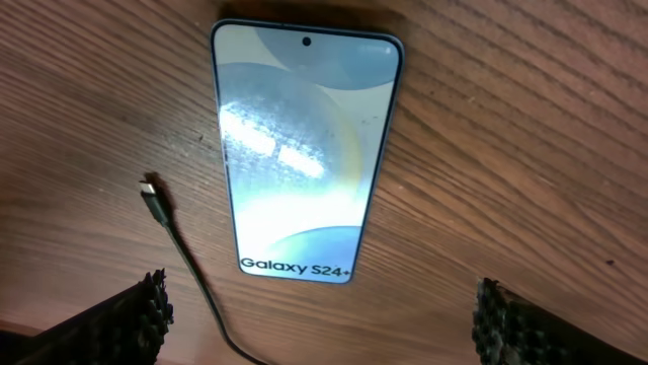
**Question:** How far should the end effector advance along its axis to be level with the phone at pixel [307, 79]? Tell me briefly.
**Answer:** Roughly 0.067 metres ahead of the tips.

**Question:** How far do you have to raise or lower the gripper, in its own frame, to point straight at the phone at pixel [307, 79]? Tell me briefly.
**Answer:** About 0.051 metres up.

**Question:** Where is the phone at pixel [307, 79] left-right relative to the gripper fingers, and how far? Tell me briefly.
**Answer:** 0.006 metres to the left, more or less.

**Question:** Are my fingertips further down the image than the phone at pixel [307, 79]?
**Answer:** Yes.

